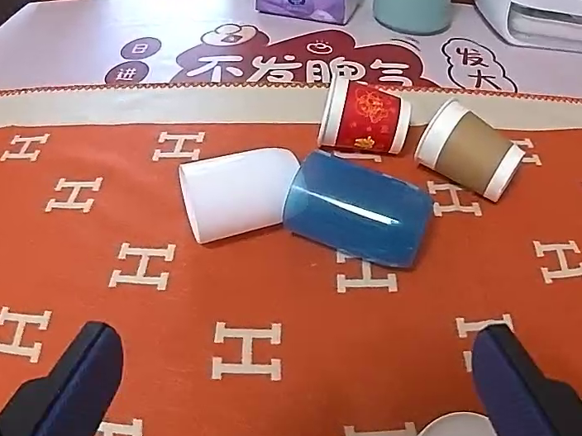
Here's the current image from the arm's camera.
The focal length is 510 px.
Compared to 0.2 meters, is the white cup seen at (236, 192) wider? Reply YES or NO.
NO.
Determine the physical width of the blue cup seen at (360, 211).
0.066 meters.
Length of the blue cup seen at (360, 211)?
0.102 meters.
Which one is more in the foreground, the white cup seen at (236, 192) or the red cup seen at (364, 118)?
The white cup.
Distance of the blue cup seen at (360, 211) from the lens?
0.367 meters.
I'd like to know the distance between the blue cup seen at (360, 211) and the white cup seen at (236, 192).
0.093 meters.
How far do you reckon the tissue box seen at (328, 2) is from the red cup seen at (364, 118)?
0.305 meters.
